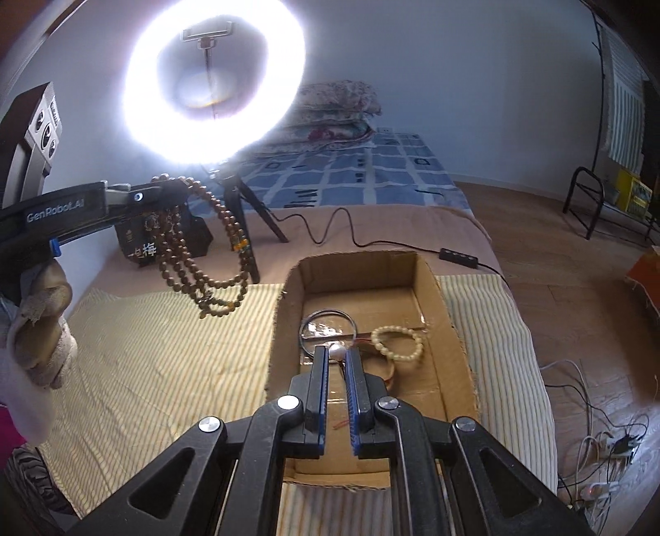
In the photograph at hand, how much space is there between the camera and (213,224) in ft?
1.95

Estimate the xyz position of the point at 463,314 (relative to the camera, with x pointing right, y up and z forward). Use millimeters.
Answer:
(180, -38, 311)

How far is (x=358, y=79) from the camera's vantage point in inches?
44.03

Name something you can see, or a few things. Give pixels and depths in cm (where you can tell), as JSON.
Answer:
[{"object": "cardboard box", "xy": [448, 313], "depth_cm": 24.4}, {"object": "white pearl-like bead", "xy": [336, 351]}, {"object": "cream bead bracelet", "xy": [398, 344]}, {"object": "thin metal ring", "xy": [327, 312]}, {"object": "striped yellow cloth", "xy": [165, 371], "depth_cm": 28.9}]

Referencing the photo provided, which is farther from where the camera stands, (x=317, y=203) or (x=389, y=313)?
(x=317, y=203)

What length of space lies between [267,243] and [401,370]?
1.182 feet

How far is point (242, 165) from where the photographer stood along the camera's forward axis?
3.320 ft

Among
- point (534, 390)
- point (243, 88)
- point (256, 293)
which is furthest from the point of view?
point (256, 293)

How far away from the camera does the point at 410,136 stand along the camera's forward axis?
46.95 inches

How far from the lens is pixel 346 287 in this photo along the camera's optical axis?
14.08 inches

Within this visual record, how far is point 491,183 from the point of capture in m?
1.40

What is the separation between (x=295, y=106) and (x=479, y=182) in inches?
50.87

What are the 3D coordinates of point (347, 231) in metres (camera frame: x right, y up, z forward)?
(0.032, 0.105, 0.485)

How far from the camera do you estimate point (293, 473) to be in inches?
7.48

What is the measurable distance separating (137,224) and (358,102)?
0.90 metres

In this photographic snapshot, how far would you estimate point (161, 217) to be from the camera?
146mm

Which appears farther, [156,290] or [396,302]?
[156,290]

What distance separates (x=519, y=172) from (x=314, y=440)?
197.4 centimetres
